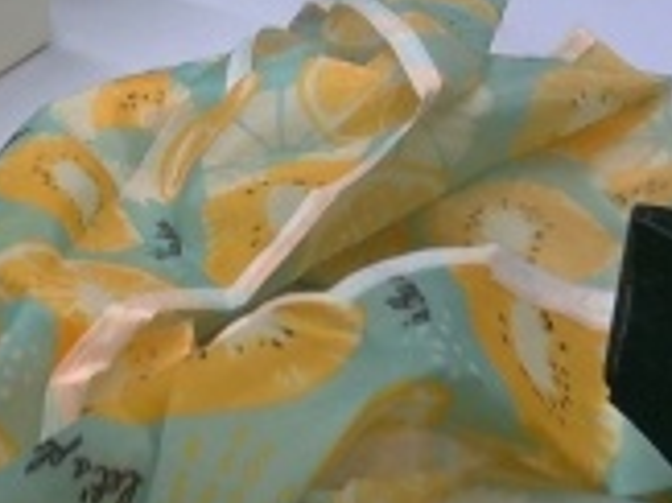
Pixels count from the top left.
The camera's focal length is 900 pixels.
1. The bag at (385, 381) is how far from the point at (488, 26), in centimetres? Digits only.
15.6
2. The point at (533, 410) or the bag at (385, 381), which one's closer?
bag at (385, 381)
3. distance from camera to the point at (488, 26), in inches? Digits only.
9.8
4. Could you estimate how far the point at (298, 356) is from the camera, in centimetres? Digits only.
12.7
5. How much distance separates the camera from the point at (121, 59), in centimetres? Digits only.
34.9
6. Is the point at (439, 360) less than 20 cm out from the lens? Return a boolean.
True
